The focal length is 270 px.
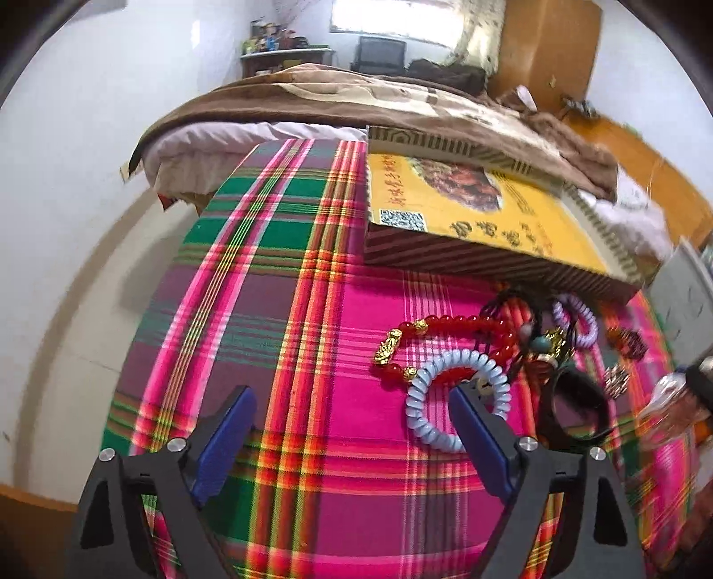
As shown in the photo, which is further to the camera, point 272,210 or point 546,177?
point 546,177

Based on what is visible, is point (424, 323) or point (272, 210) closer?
point (424, 323)

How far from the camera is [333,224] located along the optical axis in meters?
0.215

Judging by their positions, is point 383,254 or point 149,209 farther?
point 149,209

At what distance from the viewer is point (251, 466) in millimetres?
108

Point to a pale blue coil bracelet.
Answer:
(428, 428)

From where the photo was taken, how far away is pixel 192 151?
45.7 centimetres

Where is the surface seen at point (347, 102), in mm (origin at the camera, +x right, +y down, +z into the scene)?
(-17, -618, 637)

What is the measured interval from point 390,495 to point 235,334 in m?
0.120

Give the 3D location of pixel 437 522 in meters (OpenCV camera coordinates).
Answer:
(0.040, 0.100, 0.097)

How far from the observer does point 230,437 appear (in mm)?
85

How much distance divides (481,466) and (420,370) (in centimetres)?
6.0

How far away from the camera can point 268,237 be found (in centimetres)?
20.0

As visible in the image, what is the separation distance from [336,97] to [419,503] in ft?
3.020

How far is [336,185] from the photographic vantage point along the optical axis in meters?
0.254

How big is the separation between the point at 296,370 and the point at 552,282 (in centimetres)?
21.3

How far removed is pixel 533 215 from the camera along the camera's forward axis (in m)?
0.261

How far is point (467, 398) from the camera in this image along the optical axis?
0.099 meters
